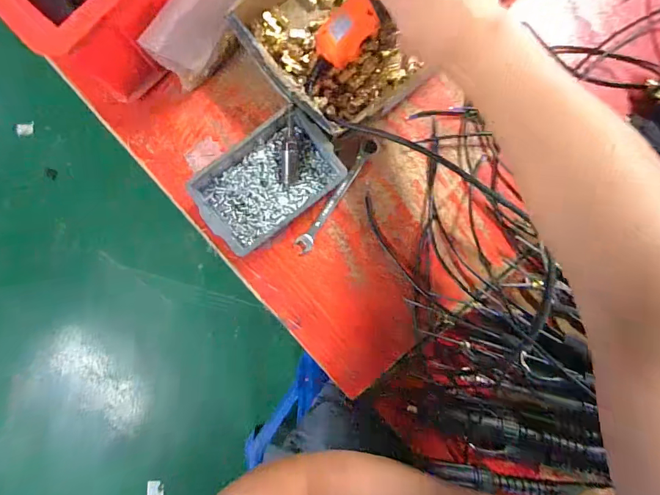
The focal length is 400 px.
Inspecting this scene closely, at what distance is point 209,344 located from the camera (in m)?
1.33

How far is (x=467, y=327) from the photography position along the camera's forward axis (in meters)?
0.46

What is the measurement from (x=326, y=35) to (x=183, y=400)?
1.23m

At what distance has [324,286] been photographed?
473 millimetres

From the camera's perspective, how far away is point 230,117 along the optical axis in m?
0.46

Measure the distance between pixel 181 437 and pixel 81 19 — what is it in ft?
4.18

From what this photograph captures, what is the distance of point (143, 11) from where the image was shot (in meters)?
0.36

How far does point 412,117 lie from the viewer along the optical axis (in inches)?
18.63

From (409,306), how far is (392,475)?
0.575ft

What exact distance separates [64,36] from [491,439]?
576 millimetres

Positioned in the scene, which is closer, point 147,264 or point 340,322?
point 340,322

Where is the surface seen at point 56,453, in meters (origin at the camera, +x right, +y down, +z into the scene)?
(-0.830, 0.624, 1.228)

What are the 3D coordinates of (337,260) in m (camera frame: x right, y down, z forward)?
(0.009, 0.015, 0.471)

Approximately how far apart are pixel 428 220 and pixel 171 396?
1155 mm

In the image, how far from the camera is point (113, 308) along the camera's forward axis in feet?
4.21

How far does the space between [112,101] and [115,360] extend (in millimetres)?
1047

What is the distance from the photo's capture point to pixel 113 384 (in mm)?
1248

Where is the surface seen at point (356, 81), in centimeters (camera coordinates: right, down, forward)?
(3.0, -18.8, 45.9)

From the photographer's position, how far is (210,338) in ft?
4.38

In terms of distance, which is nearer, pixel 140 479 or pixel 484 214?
pixel 484 214

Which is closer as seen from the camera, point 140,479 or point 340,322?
point 340,322
